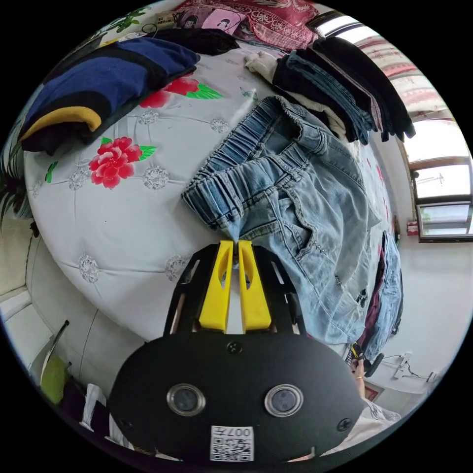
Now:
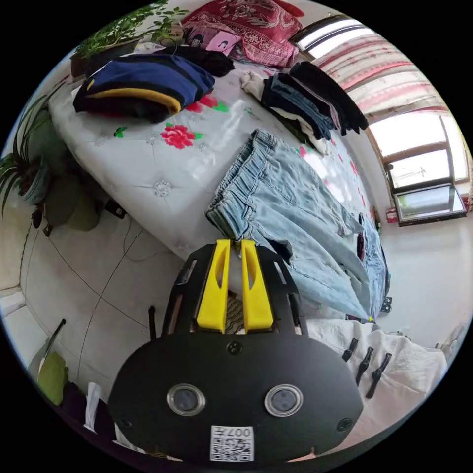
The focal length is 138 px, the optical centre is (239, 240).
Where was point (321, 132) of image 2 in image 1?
[357, 132]
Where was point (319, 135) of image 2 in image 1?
[353, 137]
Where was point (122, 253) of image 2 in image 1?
hidden
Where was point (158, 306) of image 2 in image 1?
hidden
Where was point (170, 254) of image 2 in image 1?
hidden
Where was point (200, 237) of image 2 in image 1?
[152, 335]
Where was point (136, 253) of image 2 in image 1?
hidden
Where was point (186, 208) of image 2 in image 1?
[125, 300]
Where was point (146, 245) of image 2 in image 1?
hidden
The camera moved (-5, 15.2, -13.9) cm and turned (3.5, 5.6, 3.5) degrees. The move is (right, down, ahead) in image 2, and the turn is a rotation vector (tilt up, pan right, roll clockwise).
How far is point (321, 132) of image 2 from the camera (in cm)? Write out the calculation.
Same point in image 1: (357, 132)
Lens distortion: too large to triangulate
Depth by eye ≈ 46.9 cm
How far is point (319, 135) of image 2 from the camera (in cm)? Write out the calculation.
Same point in image 1: (353, 137)
Lens distortion: too large to triangulate
Depth by eye ≈ 50.1 cm
